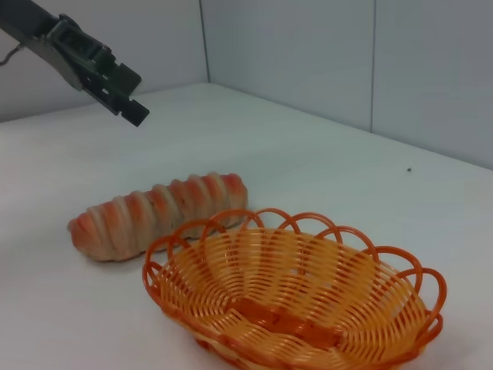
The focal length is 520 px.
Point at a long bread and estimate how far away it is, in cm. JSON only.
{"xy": [156, 215], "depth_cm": 40.3}
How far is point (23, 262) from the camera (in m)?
0.417
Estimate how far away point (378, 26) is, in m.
0.599
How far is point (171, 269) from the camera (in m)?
0.342
